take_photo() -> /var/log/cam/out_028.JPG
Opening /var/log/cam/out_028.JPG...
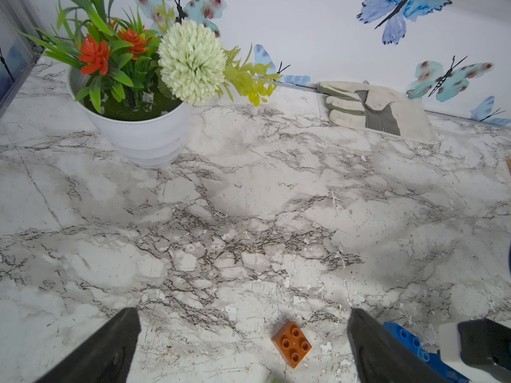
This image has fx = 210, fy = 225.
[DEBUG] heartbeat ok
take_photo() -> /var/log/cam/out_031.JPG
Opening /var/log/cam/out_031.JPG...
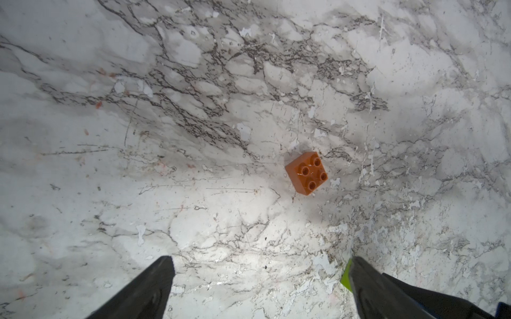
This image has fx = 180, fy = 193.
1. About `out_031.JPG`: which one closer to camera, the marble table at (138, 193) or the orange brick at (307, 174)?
The marble table
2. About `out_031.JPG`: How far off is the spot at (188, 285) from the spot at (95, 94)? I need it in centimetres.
17 cm
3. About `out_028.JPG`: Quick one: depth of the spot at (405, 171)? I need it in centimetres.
42 cm
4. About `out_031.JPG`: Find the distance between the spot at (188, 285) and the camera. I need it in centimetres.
16 cm
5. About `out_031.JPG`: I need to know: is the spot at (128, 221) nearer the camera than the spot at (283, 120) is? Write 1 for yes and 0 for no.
1
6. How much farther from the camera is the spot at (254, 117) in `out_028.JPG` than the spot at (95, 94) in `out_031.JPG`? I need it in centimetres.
26 cm
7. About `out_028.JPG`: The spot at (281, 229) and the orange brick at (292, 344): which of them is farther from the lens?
The spot at (281, 229)
